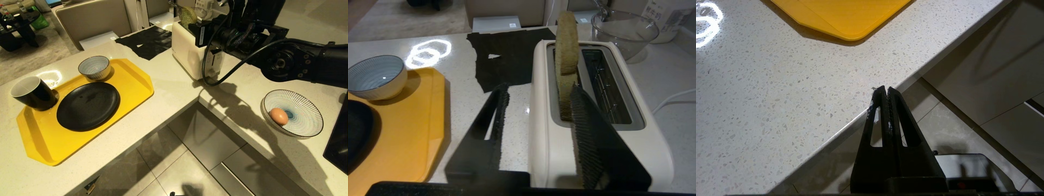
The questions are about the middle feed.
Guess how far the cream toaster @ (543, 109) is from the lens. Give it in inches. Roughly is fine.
7 inches
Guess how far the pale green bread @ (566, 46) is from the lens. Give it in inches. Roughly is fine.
6 inches
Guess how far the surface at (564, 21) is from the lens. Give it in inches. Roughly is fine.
7 inches
